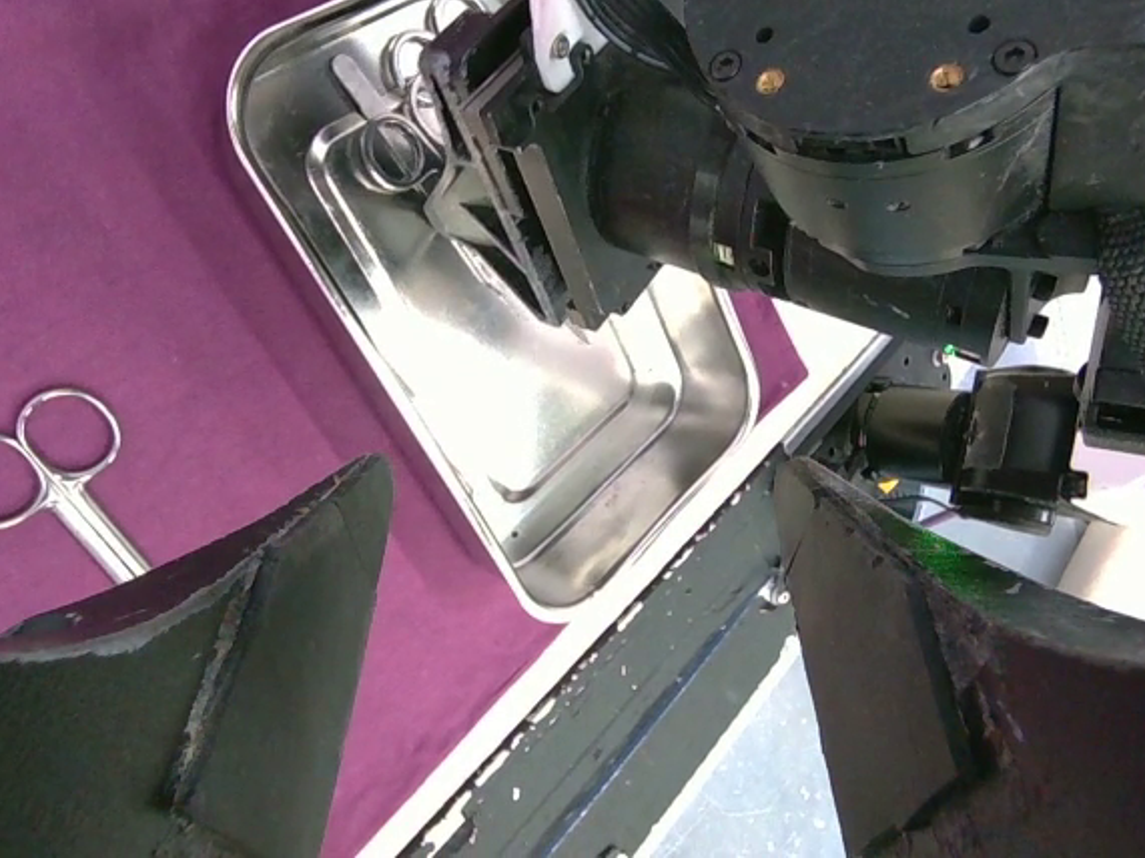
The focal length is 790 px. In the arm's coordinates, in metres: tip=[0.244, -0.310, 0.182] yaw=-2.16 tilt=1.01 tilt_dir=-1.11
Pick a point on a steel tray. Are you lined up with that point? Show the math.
Steel tray: at (566, 438)
Spot straight below the gripper: (300, 416)
Error right in the picture ≈ 0.123 m
Error up in the picture ≈ -0.017 m
Picture right, in the arm's axes = (cos(yaw), sin(yaw)) = (cos(-2.16), sin(-2.16)) = (-0.556, -0.831)
Picture up, in the arm's axes = (-sin(yaw), cos(yaw)) = (0.831, -0.556)
Move = error right × picture right + error up × picture up = 0.123 × (-0.556, -0.831) + (-0.017) × (0.831, -0.556) = (-0.083, -0.093) m
New position = tip + move = (0.244, -0.310) + (-0.083, -0.093) = (0.161, -0.403) m
Distance to move = √((-0.083)² + (-0.093)²) = 0.125 m
Lined up (within 0.02 m)? 0.125 ≥ 0.02, so no
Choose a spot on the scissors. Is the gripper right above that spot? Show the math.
Scissors: at (63, 496)
Spot straight below the gripper: (300, 416)
Error right in the picture ≈ -0.074 m
Error up in the picture ≈ -0.021 m
Picture right, in the arm's axes = (cos(yaw), sin(yaw)) = (cos(-2.16), sin(-2.16)) = (-0.556, -0.831)
Picture up, in the arm's axes = (-sin(yaw), cos(yaw)) = (0.831, -0.556)
Move = error right × picture right + error up × picture up = -0.074 × (-0.556, -0.831) + (-0.021) × (0.831, -0.556) = (0.024, 0.073) m
New position = tip + move = (0.244, -0.310) + (0.024, 0.073) = (0.268, -0.237) m
Distance to move = √(0.024² + 0.073²) = 0.077 m
Lined up (within 0.02 m)? 0.077 ≥ 0.02, so no
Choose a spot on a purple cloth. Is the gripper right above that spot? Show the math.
Purple cloth: at (113, 267)
Spot straight below the gripper: (300, 416)
Error right in the picture ≈ -0.059 m
Error up in the picture ≈ 0.051 m
Picture right, in the arm's axes = (cos(yaw), sin(yaw)) = (cos(-2.16), sin(-2.16)) = (-0.556, -0.831)
Picture up, in the arm's axes = (-sin(yaw), cos(yaw)) = (0.831, -0.556)
Move = error right × picture right + error up × picture up = -0.059 × (-0.556, -0.831) + 0.051 × (0.831, -0.556) = (0.075, 0.021) m
New position = tip + move = (0.244, -0.310) + (0.075, 0.021) = (0.319, -0.289) m
Distance to move = √(0.075² + 0.021²) = 0.078 m
Lined up (within 0.02 m)? 0.078 ≥ 0.02, so no
